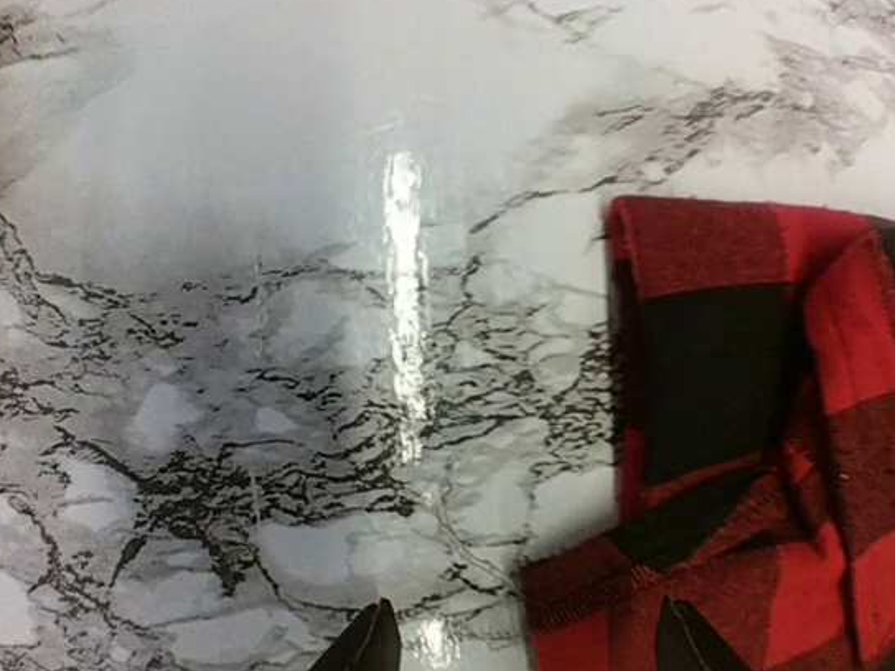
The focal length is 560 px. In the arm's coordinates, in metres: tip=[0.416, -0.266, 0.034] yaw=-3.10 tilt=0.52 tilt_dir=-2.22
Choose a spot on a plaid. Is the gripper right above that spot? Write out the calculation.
Plaid: at (854, 586)
Spot straight below the gripper: (492, 581)
Error right in the picture ≈ 0.083 m
Error up in the picture ≈ -0.009 m
Picture right, in the arm's axes = (cos(yaw), sin(yaw)) = (cos(-3.10), sin(-3.10)) = (-0.999, -0.042)
Picture up, in the arm's axes = (-sin(yaw), cos(yaw)) = (0.042, -0.999)
Move = error right · picture right + error up · picture up = 0.083 · (-0.999, -0.042) + (-0.009) · (0.042, -0.999) = (-0.083, 0.006) m
Target = tip + move = (0.416, -0.266) + (-0.083, 0.006) = (0.333, -0.260) m
Distance to move = √((-0.083)² + 0.006²) = 0.083 m
Lined up (within 0.02 m)? 0.083 ≥ 0.02, so no
